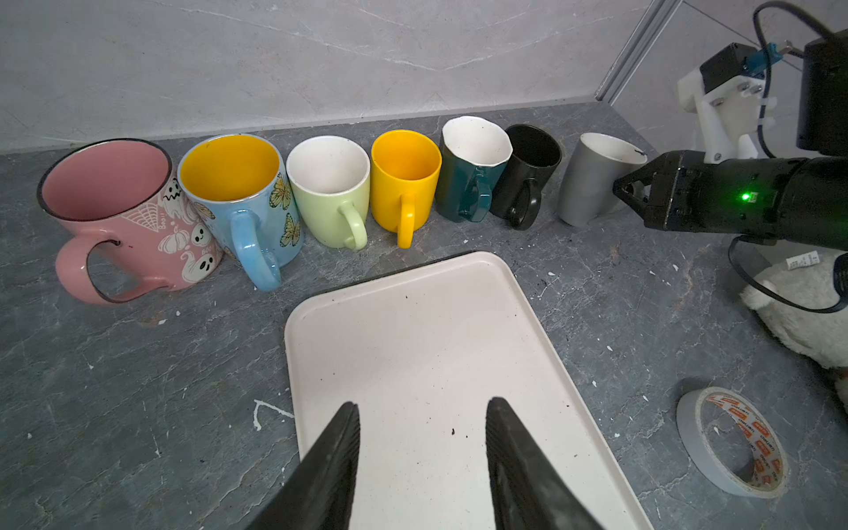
Compared with the teal mug located at (x=475, y=146), the jaws are further to the left in the image.
To avoid the black mug located at (x=537, y=155), the gripper should sidestep left.
The position of the tray located at (x=422, y=341), relative to the black mug located at (x=537, y=155) in the camera's left/right, up/down and forward/back directions, is 16.3 centimeters to the left, 21.9 centimeters down and 9.9 centimeters back.
Sliding the teal mug located at (x=475, y=146) over to the tray located at (x=422, y=341) would move it in the image in this vertical direction: down.
